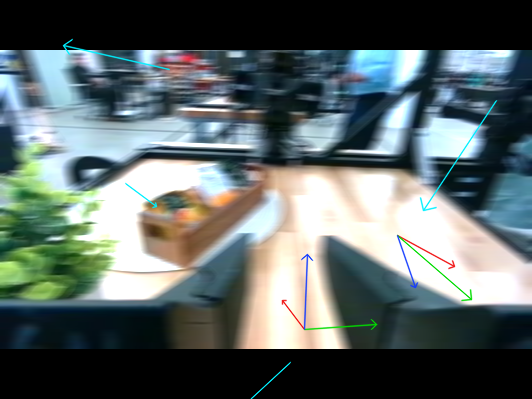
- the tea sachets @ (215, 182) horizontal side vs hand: Left
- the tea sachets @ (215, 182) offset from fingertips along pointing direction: 0.31 meters
